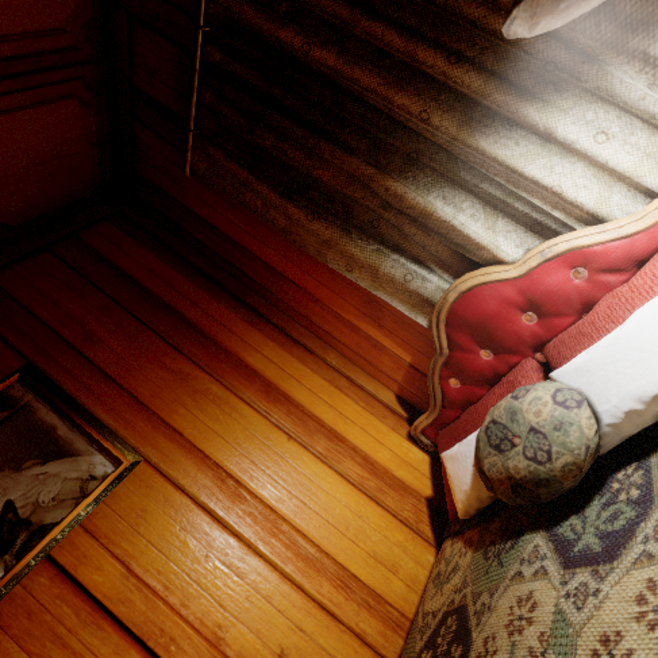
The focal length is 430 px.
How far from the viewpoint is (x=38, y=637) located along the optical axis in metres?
1.28

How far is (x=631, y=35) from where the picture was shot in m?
0.98

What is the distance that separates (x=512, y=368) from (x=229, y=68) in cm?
151

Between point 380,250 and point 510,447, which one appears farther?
point 380,250

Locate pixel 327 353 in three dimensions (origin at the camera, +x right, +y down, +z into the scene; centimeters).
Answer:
(-1, 13, 229)

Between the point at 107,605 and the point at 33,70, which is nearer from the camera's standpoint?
the point at 107,605

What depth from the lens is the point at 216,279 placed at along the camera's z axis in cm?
235

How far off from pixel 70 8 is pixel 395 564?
257 cm

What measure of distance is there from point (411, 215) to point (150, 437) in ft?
4.35

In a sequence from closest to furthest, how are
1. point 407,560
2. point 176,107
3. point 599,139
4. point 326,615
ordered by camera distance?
1. point 599,139
2. point 326,615
3. point 407,560
4. point 176,107

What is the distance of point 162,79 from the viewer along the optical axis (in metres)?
1.86

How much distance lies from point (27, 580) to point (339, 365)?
4.92 feet

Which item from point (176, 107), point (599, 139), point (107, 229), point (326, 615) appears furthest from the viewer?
point (107, 229)

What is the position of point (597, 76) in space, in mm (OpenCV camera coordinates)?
(670, -633, 1101)

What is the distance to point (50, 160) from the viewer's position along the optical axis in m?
1.98

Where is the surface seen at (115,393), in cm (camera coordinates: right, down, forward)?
(-90, 27, 179)

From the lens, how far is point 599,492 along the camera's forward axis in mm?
1134

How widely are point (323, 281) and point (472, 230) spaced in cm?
84

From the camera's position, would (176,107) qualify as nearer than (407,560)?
No

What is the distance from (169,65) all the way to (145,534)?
1883mm

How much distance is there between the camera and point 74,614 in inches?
52.7

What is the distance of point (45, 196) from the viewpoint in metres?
2.07

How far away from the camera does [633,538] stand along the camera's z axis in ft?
3.13
